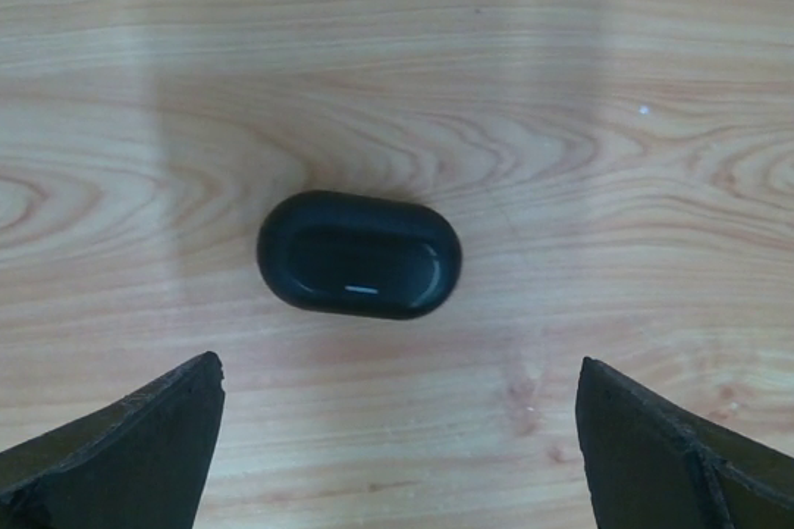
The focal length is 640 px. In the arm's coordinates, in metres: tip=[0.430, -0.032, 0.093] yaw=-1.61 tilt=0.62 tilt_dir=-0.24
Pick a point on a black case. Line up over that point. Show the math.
Black case: at (357, 253)
Where the gripper would land: (372, 300)
Error right in the image ≈ -0.005 m
Error up in the image ≈ 0.016 m
Image right, in the arm's axes = (cos(yaw), sin(yaw)) = (cos(-1.61), sin(-1.61)) = (-0.039, -0.999)
Image up, in the arm's axes = (-sin(yaw), cos(yaw)) = (0.999, -0.039)
Move = error right × image right + error up × image up = -0.005 × (-0.039, -0.999) + 0.016 × (0.999, -0.039) = (0.016, 0.004) m
Goal = tip + move = (0.430, -0.032) + (0.016, 0.004) = (0.446, -0.028) m
Length of the move = √(0.016² + 0.004²) = 0.016 m
Lined up already (within 0.02 m)? 0.016 < 0.02, so yes
